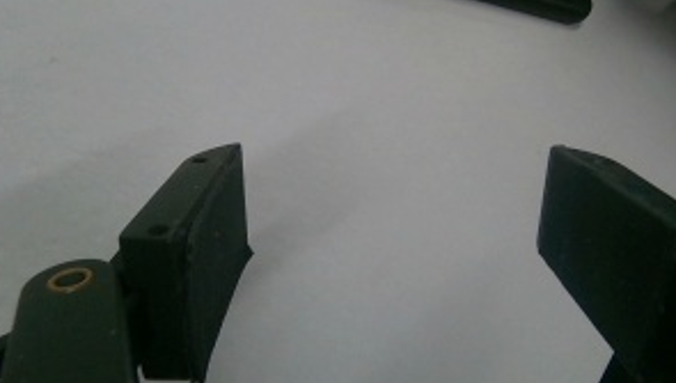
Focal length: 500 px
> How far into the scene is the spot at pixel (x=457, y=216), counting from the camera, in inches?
Close to 6.9 in.
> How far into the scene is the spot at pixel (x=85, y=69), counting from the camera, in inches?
Close to 5.5 in.
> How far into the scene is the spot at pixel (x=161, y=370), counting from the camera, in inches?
Close to 2.8 in.
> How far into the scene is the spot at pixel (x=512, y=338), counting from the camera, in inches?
Close to 6.5 in.
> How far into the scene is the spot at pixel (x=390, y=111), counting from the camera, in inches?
Close to 7.1 in.
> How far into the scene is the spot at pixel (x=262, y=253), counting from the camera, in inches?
Close to 5.6 in.
